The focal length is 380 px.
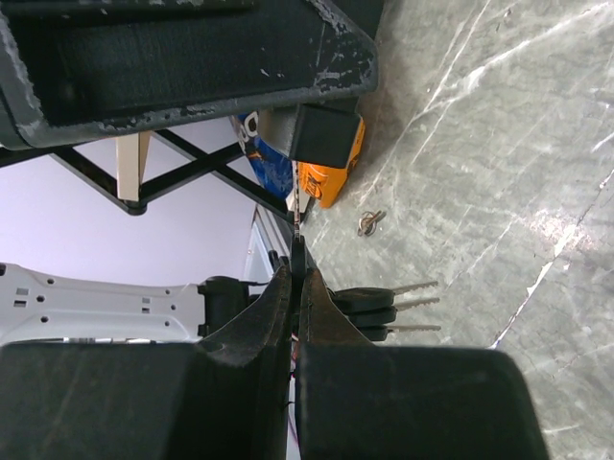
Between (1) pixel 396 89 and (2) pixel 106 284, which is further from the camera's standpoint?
(2) pixel 106 284

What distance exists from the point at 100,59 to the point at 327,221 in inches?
15.26

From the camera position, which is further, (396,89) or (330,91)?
(396,89)

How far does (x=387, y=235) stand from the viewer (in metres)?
0.343

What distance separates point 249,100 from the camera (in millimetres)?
92

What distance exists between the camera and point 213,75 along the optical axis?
0.296 ft

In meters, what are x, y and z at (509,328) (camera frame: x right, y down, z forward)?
(0.116, 0.060, 0.222)

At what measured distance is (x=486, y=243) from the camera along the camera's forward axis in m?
0.241

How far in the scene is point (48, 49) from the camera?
0.246 ft

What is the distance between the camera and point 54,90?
0.248 feet

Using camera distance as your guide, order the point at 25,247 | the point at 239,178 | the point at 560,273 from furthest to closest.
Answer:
the point at 25,247 → the point at 239,178 → the point at 560,273

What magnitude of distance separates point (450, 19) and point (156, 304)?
373mm

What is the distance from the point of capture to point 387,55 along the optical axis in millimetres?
355

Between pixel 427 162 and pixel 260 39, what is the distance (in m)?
0.231

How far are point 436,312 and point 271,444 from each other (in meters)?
0.230

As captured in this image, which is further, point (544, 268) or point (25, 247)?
point (25, 247)

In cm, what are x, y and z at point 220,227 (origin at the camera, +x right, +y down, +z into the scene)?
(-19.1, -0.1, 76.8)

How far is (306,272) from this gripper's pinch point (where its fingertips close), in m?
0.017

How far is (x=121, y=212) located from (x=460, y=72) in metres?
0.617

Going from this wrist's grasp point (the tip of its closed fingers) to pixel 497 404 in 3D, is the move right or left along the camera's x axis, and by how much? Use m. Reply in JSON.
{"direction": "right", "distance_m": 0.020}

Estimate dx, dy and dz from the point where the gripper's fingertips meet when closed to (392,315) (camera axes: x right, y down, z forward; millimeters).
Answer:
(37, 17, 4)

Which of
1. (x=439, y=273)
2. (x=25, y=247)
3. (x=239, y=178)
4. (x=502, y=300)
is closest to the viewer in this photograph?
(x=502, y=300)

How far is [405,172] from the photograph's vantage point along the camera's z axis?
0.322 metres

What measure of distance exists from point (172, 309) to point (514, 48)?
1.252 ft

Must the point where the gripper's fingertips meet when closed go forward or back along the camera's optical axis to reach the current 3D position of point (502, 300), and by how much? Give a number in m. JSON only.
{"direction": "forward", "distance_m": 0.079}

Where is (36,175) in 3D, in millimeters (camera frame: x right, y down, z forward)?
(-443, -83, 596)

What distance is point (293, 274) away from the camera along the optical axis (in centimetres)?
13.1
